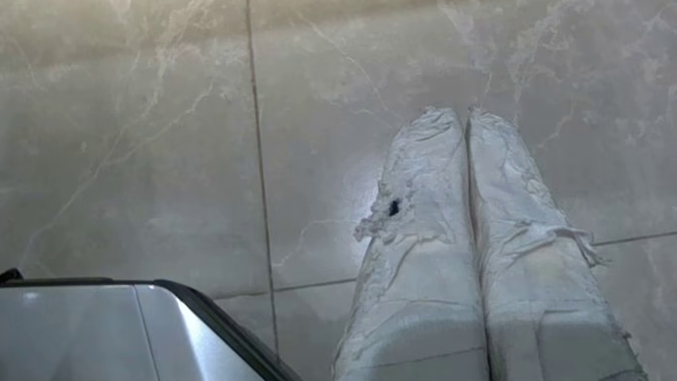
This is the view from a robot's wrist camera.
Find the depth of the point at (38, 269).
(a) 78 centimeters
(b) 143 centimeters
Answer: (a)
Say the depth of the point at (659, 38).
(a) 135 centimeters
(b) 253 centimeters
(c) 72 centimeters
Answer: (c)
Camera-to-point at (214, 280) range?
(a) 75 centimeters
(b) 37 centimeters
Answer: (a)
Distance to the point at (332, 292) exceeds distance to the point at (63, 285) by how much?
(a) 13 centimeters
(b) 19 centimeters
Answer: (b)
